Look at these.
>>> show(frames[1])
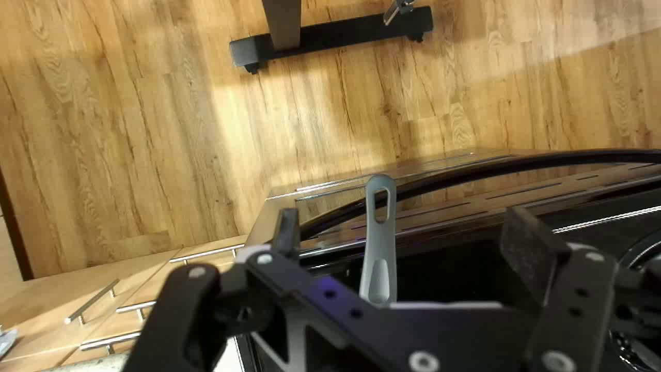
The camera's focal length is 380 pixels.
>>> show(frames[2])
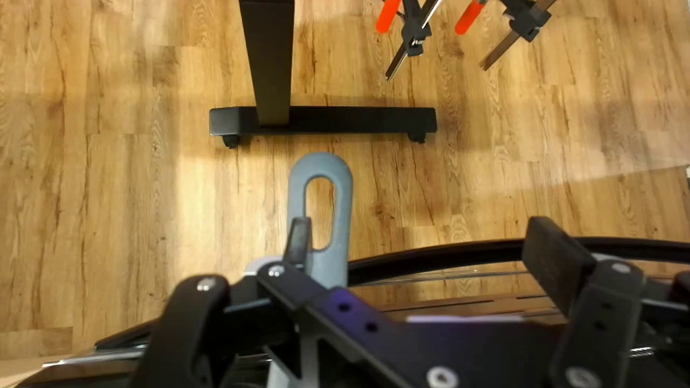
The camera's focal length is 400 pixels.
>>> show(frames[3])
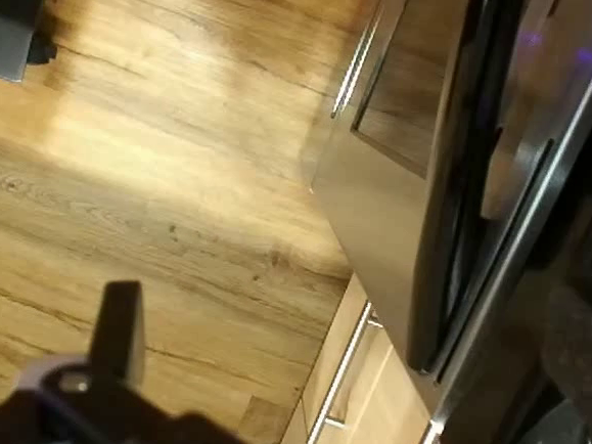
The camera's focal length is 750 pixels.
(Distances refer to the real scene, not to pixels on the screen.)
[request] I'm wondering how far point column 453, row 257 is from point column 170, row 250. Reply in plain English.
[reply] Best guess: 0.875 meters.
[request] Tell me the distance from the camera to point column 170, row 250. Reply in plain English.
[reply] Estimated at 1.158 meters.
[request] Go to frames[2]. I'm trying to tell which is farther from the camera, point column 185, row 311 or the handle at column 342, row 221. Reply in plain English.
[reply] I think the handle at column 342, row 221.
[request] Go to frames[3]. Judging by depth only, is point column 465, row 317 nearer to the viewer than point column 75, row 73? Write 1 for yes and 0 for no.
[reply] 1
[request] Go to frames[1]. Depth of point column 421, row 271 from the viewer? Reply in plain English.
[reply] I'd say 0.481 meters.
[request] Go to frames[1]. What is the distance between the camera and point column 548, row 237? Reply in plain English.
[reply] Close to 0.131 meters.
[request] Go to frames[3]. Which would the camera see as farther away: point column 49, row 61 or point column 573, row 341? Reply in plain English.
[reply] Point column 49, row 61 is further.
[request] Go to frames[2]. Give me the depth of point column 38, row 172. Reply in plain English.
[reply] Somewhere near 1.070 meters.
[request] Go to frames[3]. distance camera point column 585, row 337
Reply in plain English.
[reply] Its depth is about 0.152 meters.
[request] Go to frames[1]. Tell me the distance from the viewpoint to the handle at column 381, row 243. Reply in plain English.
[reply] Somewhere near 0.366 meters.
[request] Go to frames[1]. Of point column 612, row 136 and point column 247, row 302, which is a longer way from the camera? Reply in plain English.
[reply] Point column 612, row 136.
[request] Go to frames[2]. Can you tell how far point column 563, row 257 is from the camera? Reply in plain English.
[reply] That's 0.133 meters.
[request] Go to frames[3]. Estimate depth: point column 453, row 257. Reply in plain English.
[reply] Point column 453, row 257 sits about 0.324 meters away.
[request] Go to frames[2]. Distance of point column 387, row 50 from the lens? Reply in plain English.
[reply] Maybe 1.306 meters.
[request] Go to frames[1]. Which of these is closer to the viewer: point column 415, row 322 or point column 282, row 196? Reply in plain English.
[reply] I'd say point column 415, row 322.
